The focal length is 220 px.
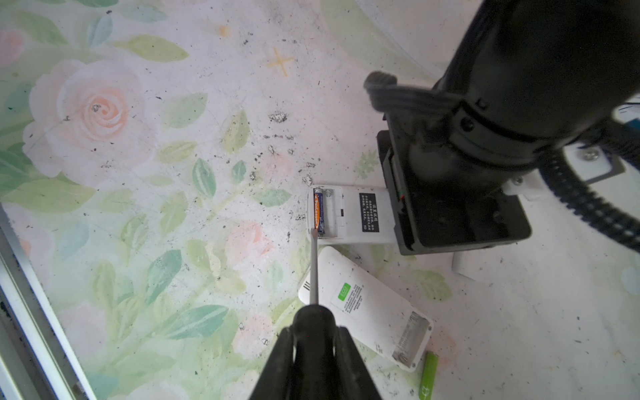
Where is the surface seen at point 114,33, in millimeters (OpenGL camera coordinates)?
(-193, 162, -218)

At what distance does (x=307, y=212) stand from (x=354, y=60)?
179mm

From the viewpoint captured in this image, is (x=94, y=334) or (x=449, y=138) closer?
(x=449, y=138)

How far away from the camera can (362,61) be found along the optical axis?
26.2 cm

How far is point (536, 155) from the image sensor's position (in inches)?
3.58

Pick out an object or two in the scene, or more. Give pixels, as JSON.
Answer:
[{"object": "metal rail", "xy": [20, 312]}, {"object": "screwdriver", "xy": [314, 266]}]

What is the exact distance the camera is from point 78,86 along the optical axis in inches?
8.16

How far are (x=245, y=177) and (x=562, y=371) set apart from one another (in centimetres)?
41.8

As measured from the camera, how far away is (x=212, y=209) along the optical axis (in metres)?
0.215

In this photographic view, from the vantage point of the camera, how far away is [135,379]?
0.190 m

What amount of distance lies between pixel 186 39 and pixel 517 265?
43.8cm

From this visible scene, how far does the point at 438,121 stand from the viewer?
0.096 meters

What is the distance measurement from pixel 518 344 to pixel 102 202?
453 mm

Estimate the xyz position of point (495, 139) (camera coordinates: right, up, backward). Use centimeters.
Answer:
(6.8, 2.6, -8.4)

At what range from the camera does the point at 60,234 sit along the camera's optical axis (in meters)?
0.192

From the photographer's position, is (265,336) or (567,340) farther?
(567,340)

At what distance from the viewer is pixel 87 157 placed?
20.2 cm

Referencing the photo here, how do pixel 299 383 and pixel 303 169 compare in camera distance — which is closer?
pixel 299 383
